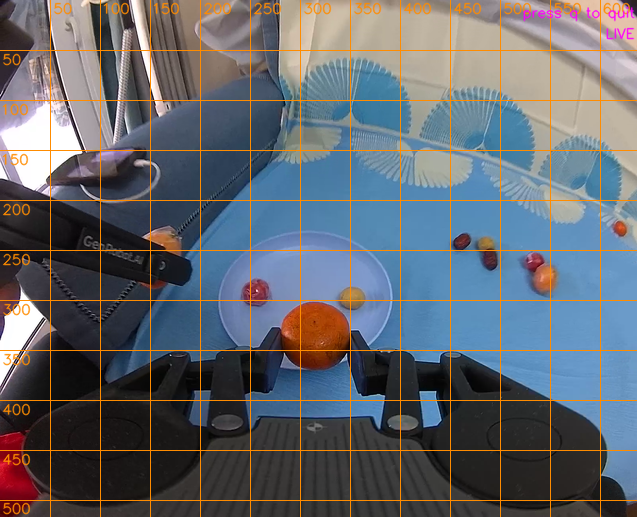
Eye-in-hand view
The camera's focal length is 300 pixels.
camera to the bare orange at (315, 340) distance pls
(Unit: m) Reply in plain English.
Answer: Measured from the camera, the bare orange at (315, 340) is 0.129 metres away.
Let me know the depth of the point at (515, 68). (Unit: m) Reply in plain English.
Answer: From the lens, the point at (515, 68) is about 0.420 metres away.
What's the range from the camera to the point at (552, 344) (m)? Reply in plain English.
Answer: Relative to the camera, the point at (552, 344) sits at a depth of 0.285 metres.
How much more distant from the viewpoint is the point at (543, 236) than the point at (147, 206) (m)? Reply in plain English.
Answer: From the camera, the point at (543, 236) is more distant than the point at (147, 206) by 0.087 metres.
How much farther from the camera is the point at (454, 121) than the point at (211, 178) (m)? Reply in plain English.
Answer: From the camera, the point at (454, 121) is more distant than the point at (211, 178) by 0.100 metres.
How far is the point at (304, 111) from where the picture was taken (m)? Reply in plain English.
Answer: From where the picture was taken, the point at (304, 111) is about 0.621 metres away.
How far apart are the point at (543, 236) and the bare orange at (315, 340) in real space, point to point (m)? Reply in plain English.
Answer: The estimated distance from the bare orange at (315, 340) to the point at (543, 236) is 0.507 metres.
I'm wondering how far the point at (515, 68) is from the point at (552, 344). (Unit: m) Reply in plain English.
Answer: The point at (552, 344) and the point at (515, 68) sit about 0.554 metres from each other.
